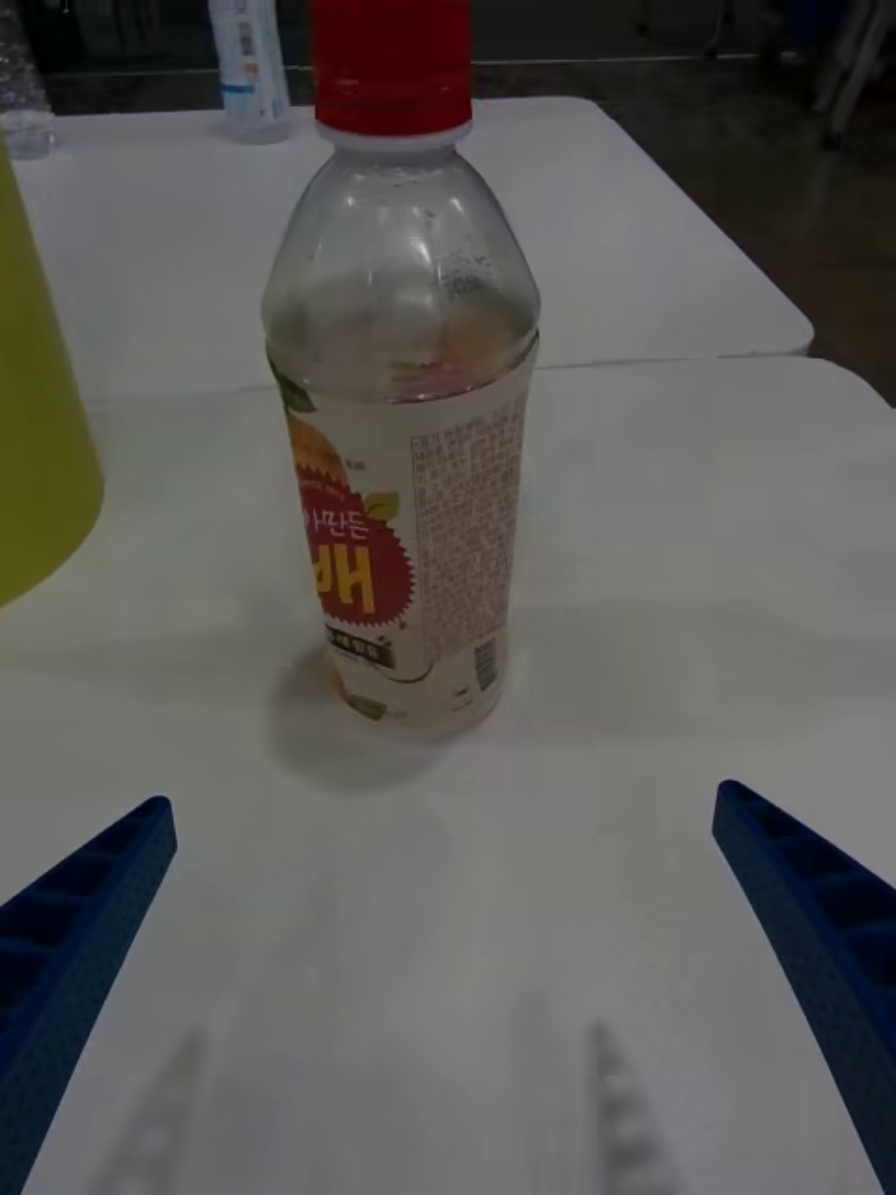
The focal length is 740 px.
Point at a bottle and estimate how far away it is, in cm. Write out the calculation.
Position in the image: (404, 374)
Opposite edges: (271, 366), (532, 366)
Apparent size = 532 - 271 = 261 px
Physical size ≈ 6.1 cm
Depth = focal length · physical size / apparent size = 740 · 6.1 / 261 = 17.3 cm
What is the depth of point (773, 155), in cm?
315.8
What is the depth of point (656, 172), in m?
0.67
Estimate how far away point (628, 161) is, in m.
0.68
